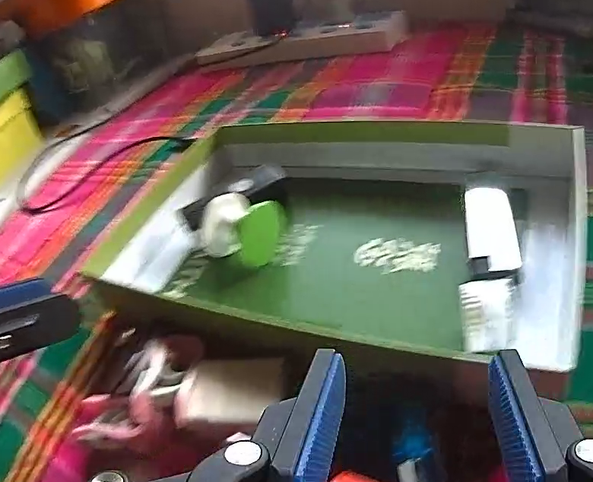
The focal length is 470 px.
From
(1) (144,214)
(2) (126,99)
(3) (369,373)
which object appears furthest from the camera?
(2) (126,99)

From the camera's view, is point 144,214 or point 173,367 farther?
point 144,214

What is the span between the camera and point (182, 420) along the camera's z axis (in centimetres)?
17.0

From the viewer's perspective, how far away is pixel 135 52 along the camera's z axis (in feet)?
2.15

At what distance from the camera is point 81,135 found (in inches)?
21.73

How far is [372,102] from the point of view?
36.2 cm

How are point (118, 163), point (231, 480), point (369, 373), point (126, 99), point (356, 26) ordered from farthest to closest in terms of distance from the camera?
point (126, 99) → point (356, 26) → point (118, 163) → point (369, 373) → point (231, 480)

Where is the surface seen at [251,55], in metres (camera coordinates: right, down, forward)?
(-0.062, -0.217, 0.525)

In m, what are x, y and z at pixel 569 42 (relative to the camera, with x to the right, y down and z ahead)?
(0.264, -0.206, 0.381)

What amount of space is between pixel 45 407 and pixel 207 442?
115 millimetres

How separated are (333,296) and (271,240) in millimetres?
48

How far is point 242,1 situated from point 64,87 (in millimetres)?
305

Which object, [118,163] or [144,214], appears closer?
[144,214]

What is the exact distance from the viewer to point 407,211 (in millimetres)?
247

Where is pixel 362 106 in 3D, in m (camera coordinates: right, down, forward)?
(0.050, -0.108, 0.363)

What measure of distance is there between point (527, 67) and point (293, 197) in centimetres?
24.7

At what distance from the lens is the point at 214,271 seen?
260 mm

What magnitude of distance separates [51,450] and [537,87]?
41.5 centimetres

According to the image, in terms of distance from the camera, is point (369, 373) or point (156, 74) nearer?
point (369, 373)

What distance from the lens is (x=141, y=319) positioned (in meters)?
0.24

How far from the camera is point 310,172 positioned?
305 mm

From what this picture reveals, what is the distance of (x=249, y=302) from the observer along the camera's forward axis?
23.4 centimetres

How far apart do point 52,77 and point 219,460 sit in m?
0.72
